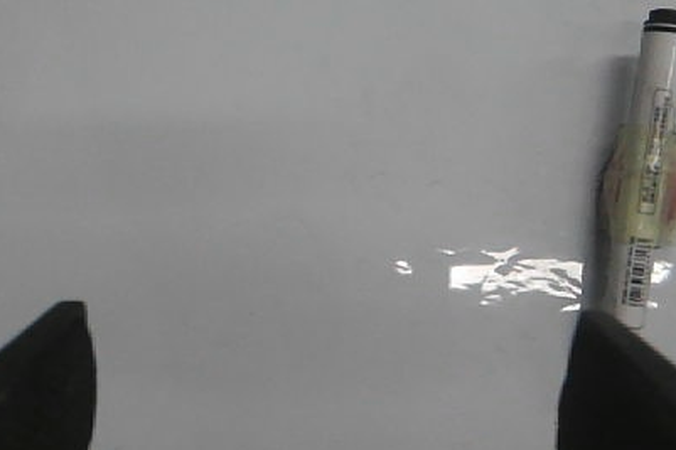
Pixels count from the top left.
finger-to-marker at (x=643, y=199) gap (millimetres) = 203
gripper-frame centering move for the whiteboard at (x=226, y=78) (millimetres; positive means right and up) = [-37, -23]
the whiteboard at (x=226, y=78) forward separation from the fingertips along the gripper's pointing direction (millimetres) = 210
